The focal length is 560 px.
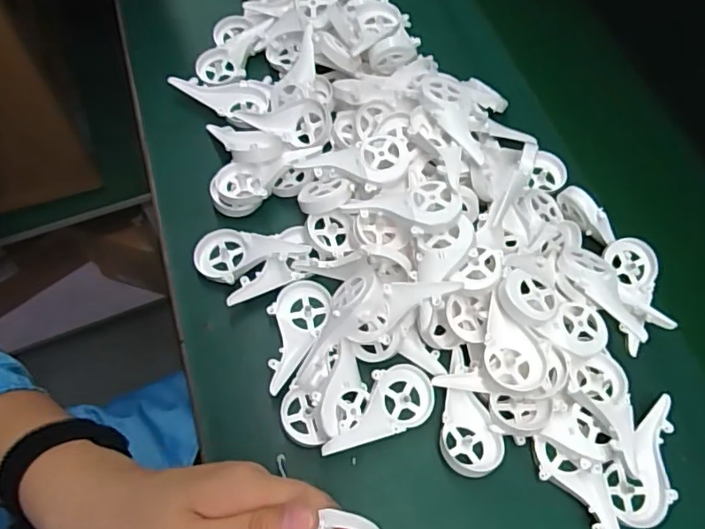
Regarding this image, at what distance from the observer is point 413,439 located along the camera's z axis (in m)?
0.402

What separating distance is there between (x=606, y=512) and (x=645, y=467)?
4.8 centimetres

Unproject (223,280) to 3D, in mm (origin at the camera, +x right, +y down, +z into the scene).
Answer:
(-104, 13, 450)

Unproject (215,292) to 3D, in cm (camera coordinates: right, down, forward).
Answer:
(-11.1, 2.3, 45.3)

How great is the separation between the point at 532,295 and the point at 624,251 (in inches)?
4.73

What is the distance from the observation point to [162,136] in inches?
20.91

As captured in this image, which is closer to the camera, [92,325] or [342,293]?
[342,293]

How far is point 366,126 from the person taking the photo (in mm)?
508

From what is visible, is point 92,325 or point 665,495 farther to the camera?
point 92,325

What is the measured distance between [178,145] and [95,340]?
73.1 cm

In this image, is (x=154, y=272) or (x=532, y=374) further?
(x=154, y=272)

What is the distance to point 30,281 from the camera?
107.9 centimetres

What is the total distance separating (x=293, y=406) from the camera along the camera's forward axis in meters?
0.411

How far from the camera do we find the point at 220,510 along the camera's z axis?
258 millimetres

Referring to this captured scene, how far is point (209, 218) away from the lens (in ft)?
1.575

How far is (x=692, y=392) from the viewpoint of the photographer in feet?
1.381

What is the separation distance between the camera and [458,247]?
1.354 ft

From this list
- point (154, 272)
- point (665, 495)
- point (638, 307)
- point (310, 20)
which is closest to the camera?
point (665, 495)

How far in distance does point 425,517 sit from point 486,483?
0.049 metres

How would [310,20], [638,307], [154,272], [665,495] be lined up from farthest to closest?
[154,272], [310,20], [638,307], [665,495]

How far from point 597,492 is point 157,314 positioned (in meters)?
0.956

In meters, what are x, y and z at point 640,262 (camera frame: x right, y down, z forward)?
(0.245, -0.002, 0.466)

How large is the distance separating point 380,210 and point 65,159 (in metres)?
0.494
